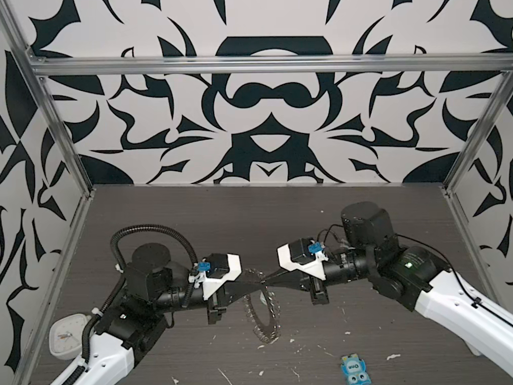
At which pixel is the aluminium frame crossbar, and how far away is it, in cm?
(36, 64), 92.8 cm
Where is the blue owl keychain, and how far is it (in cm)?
(354, 369), 85.0 cm
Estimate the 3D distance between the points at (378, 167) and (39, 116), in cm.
99.9
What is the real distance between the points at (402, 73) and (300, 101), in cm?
26.9
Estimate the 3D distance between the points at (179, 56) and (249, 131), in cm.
28.2
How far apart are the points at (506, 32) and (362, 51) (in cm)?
33.4
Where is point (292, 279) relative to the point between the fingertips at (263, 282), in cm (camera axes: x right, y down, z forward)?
4.5, -1.2, -4.1
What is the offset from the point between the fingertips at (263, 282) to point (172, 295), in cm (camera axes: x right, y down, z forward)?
-14.8, 1.5, -4.4
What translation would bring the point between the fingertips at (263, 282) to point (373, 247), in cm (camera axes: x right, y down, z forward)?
16.1, -6.6, -9.0
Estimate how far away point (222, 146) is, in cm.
115.3
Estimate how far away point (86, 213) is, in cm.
120.0
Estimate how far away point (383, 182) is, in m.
1.28
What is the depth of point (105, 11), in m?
0.86
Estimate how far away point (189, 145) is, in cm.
114.4
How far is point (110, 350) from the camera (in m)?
0.52
